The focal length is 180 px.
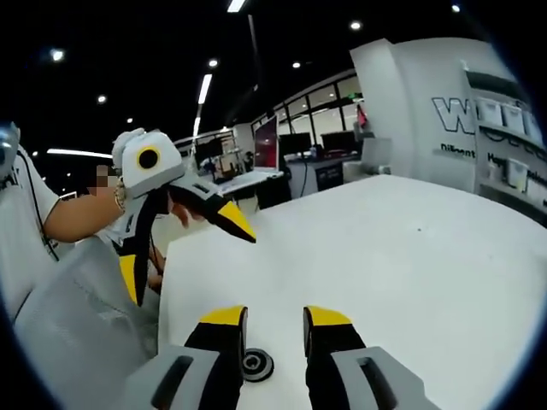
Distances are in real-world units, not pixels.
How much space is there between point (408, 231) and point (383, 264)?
14.5cm

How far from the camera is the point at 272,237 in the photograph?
1.481 feet

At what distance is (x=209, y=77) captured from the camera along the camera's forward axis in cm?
222.9

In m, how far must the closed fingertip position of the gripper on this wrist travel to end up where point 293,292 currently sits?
0.154

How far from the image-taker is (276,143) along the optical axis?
2.048ft

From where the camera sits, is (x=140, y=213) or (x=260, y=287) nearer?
(x=140, y=213)

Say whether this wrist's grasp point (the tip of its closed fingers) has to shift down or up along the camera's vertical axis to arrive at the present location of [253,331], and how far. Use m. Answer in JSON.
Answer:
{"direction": "down", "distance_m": 0.093}

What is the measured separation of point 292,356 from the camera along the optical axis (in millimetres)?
164

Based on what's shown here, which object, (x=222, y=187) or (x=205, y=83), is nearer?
(x=222, y=187)

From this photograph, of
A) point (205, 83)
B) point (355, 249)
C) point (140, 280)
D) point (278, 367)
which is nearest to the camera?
point (140, 280)

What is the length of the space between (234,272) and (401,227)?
1.297 ft

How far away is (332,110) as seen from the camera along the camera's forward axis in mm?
2811

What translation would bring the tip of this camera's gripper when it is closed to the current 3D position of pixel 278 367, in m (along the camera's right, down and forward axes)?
(-0.001, 0.109, 0.026)

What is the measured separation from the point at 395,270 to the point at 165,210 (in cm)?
36.8

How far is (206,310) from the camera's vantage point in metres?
0.251

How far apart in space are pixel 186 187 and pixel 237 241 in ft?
0.971

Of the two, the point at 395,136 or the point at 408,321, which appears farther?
the point at 395,136

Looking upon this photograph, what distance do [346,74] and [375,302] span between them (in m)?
3.438

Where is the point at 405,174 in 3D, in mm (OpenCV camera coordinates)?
(1302, -423, 1440)

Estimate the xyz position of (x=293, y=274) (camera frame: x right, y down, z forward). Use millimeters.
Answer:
(31, 102, 306)

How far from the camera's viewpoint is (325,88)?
9.008ft

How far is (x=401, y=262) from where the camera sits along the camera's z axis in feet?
0.859

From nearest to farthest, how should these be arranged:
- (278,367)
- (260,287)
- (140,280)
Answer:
(140,280)
(278,367)
(260,287)

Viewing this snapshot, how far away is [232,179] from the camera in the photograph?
828 mm

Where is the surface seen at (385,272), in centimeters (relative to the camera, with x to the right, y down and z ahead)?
(18.5, 9.5, 25.3)

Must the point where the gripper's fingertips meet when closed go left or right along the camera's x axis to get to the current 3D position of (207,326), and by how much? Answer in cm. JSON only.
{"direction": "left", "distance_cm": 3.9}

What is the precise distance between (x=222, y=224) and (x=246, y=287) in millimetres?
168
